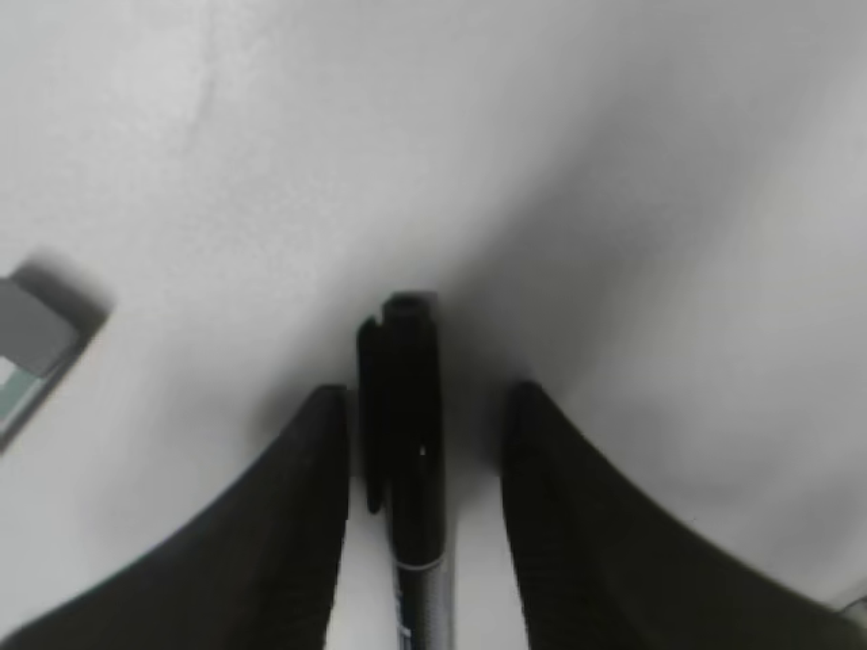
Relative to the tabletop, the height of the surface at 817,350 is 0.0 centimetres.
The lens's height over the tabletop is 9.6 centimetres.
